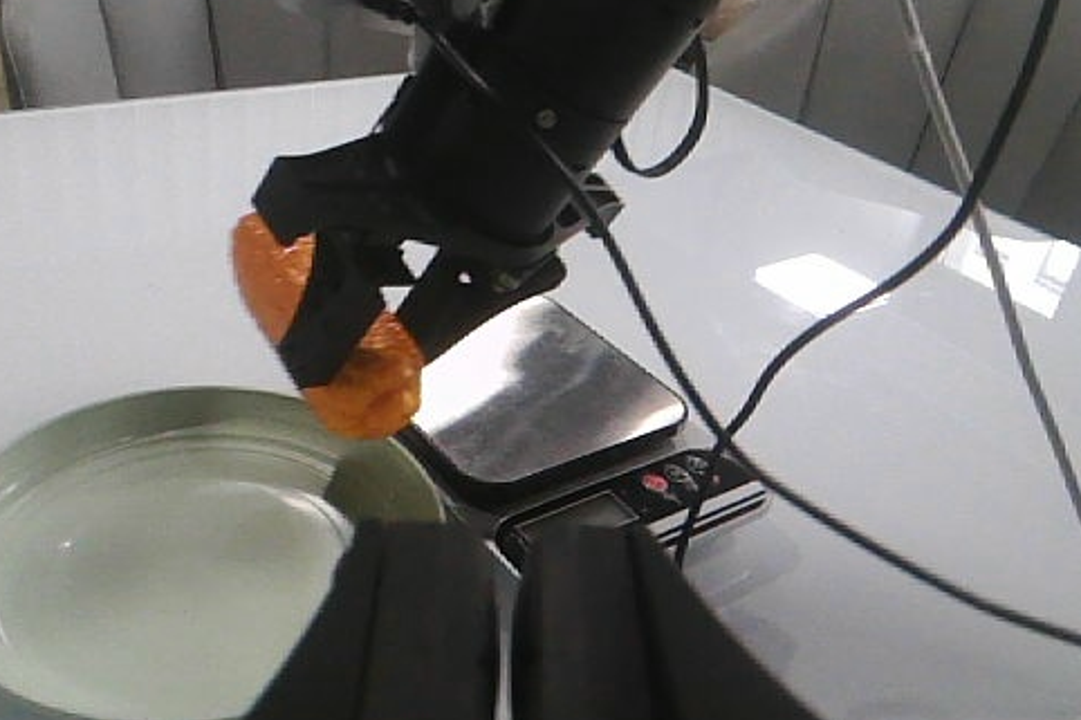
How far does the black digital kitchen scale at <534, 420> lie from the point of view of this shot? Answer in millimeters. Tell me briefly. The range from the camera to the black digital kitchen scale at <534, 420> is 519 mm.
